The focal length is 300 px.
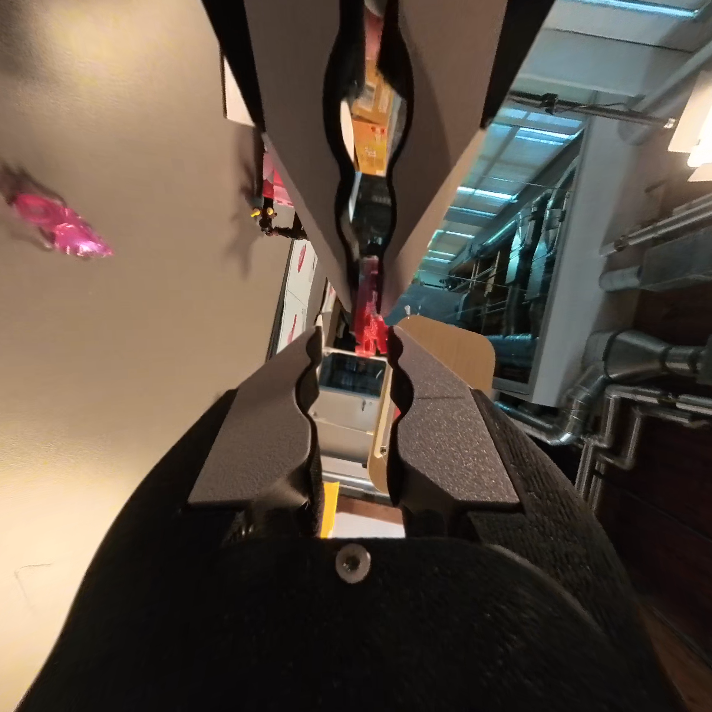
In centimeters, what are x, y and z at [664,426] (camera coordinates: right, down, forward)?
(247.2, 56.6, 239.5)

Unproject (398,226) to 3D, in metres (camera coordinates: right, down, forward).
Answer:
(0.013, -0.041, 0.093)

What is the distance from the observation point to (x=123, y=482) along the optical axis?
0.472ft

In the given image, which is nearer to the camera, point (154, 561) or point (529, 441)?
point (154, 561)

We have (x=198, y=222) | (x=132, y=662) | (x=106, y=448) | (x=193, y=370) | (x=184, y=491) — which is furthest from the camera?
(x=193, y=370)

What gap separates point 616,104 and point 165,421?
436.0 cm

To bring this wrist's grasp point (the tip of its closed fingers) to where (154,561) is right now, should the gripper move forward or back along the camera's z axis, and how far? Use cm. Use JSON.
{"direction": "back", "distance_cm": 9.9}

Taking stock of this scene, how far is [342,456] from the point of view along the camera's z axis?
4308mm

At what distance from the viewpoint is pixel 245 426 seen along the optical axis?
0.08 metres

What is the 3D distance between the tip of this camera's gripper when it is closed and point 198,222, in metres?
0.10

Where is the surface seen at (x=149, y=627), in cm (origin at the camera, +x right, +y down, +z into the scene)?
(-3.0, 3.9, 4.3)

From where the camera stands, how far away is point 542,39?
2587mm

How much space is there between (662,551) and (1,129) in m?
3.44

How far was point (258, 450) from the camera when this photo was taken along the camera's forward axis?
0.07 meters

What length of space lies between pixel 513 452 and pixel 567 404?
3226mm

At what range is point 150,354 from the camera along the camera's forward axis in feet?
0.47

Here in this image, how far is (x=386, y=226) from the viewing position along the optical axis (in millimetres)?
3904

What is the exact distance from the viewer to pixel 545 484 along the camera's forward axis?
0.07 metres

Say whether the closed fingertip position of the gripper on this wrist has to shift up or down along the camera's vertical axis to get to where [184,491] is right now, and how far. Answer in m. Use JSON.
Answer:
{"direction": "down", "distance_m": 0.043}

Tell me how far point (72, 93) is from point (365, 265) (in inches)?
3.98

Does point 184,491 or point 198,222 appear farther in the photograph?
point 198,222

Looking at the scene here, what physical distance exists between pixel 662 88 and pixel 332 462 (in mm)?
4957

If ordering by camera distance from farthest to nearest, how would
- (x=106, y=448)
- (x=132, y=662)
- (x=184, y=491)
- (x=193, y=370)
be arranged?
(x=193, y=370) > (x=106, y=448) > (x=184, y=491) > (x=132, y=662)

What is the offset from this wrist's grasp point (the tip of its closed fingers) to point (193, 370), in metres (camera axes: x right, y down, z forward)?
(-0.100, 0.022, 0.031)

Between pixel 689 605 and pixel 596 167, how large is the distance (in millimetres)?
3464

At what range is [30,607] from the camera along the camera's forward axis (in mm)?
109
